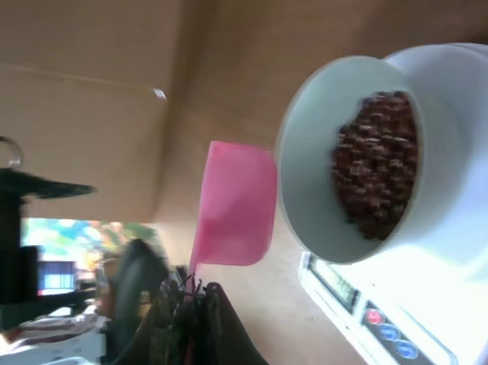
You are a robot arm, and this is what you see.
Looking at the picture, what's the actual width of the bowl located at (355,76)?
117 millimetres.

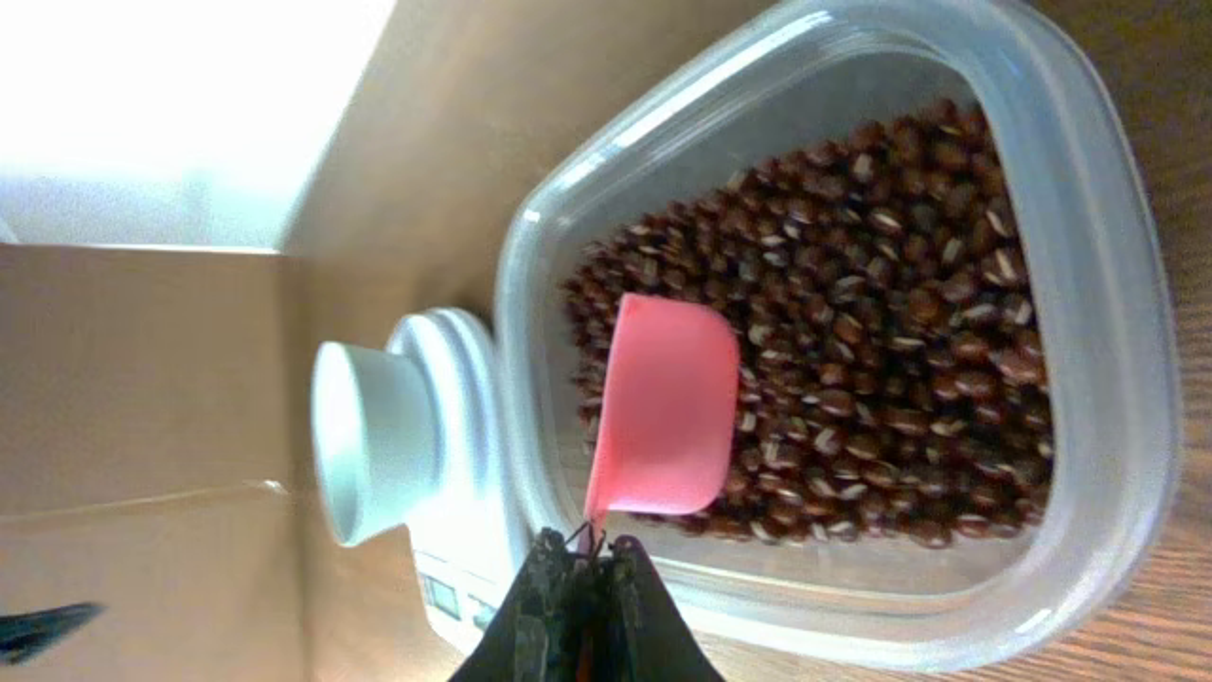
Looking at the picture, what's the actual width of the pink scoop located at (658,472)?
24 millimetres.

